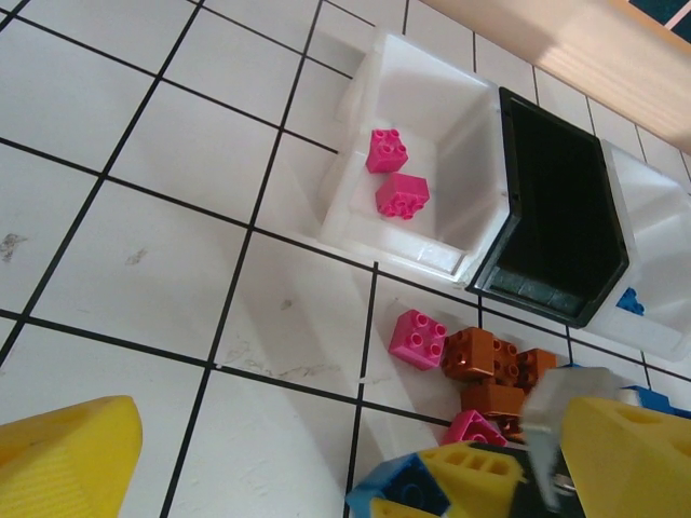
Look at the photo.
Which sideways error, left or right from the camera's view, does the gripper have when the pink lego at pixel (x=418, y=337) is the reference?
left
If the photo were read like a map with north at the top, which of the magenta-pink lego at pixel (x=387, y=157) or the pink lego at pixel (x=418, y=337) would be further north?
the magenta-pink lego
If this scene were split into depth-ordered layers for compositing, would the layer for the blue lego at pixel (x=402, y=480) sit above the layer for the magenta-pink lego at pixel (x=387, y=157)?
yes
